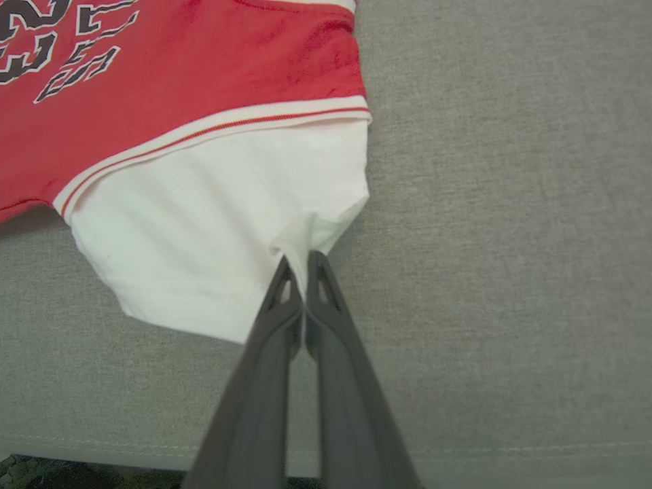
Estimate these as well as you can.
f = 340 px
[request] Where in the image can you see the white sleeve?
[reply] 200,230
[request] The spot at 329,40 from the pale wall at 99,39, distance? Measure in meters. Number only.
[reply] Not found.
